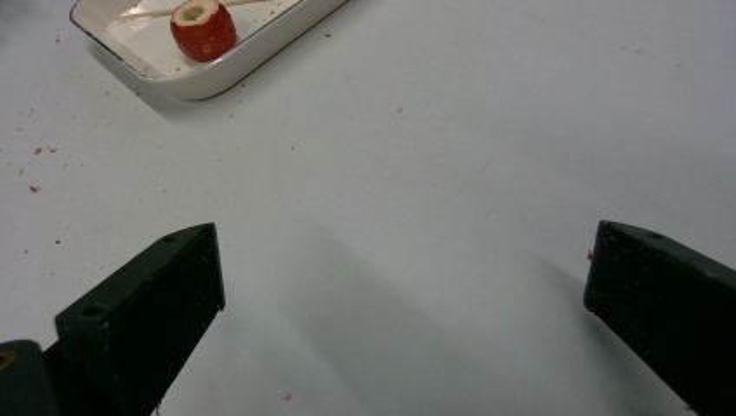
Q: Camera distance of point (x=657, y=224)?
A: 10.8 centimeters
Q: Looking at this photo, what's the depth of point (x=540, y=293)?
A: 10.4 centimeters
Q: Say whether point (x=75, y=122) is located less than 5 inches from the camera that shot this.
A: No
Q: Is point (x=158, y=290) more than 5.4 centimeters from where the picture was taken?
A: Yes
